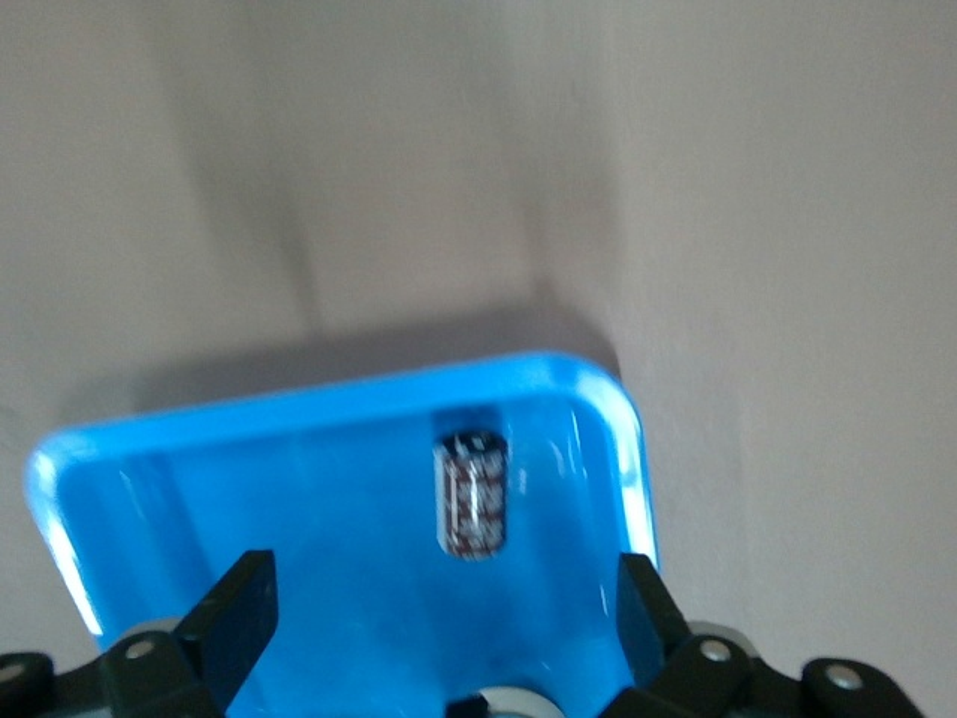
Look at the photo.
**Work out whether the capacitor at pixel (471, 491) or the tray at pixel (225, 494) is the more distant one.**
The tray lies farther out.

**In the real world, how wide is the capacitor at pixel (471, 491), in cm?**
Maybe 2.8 cm.

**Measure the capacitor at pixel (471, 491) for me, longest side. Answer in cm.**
Best guess, 5.3 cm.

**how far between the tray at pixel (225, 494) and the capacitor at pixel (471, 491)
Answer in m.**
About 0.127 m.

